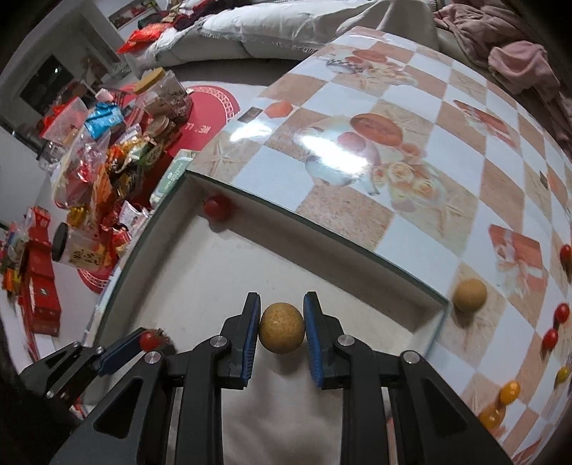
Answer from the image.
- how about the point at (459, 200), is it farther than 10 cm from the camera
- Yes.
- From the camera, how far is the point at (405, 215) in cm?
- 14.7 cm.
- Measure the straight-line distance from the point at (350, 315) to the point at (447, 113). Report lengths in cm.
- 24.5 cm.
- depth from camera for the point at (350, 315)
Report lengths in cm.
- 13.5 cm.
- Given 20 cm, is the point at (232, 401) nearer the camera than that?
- Yes.
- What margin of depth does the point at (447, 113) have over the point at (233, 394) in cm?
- 3.2 cm.
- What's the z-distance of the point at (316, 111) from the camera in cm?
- 19.4 cm.
